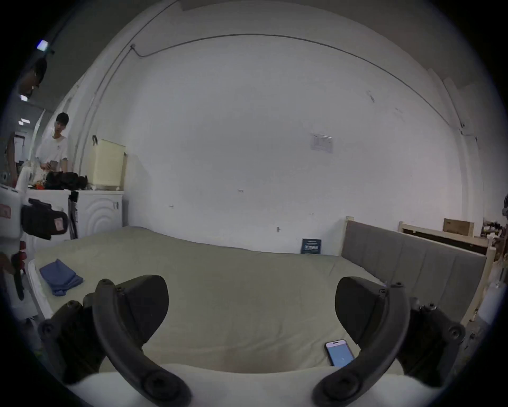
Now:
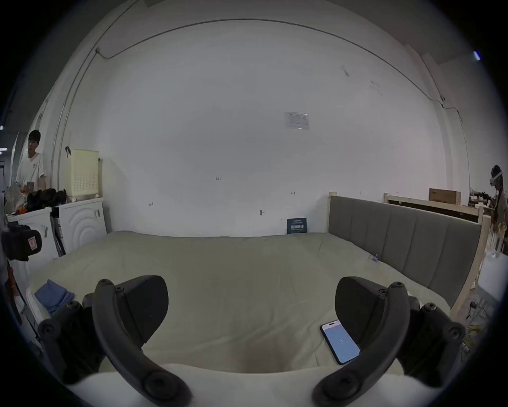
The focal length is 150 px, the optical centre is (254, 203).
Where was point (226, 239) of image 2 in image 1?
[240, 251]
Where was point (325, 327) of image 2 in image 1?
[328, 344]
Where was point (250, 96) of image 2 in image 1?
[279, 114]
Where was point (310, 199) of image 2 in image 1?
[327, 222]
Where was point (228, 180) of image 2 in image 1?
[250, 194]
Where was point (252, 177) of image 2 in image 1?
[273, 193]
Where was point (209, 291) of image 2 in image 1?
[220, 298]
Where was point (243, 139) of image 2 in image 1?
[268, 156]
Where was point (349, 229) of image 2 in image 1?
[362, 255]
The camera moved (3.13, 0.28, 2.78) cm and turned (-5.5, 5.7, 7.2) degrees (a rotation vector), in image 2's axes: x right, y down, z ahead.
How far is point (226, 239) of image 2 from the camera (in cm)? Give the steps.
Same point in image 1: (240, 251)
Lens distortion: small
Without the rotation = (240, 251) rotated by (5.5, -5.7, -7.2) degrees = (231, 238)
Disparity in x = 231 - 226 = 5 px, too small to triangulate
Depth by eye ≈ 108.5 cm
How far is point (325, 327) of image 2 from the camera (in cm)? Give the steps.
Same point in image 1: (328, 344)
Lens distortion: too large to triangulate
Depth by eye ≈ 30.3 cm
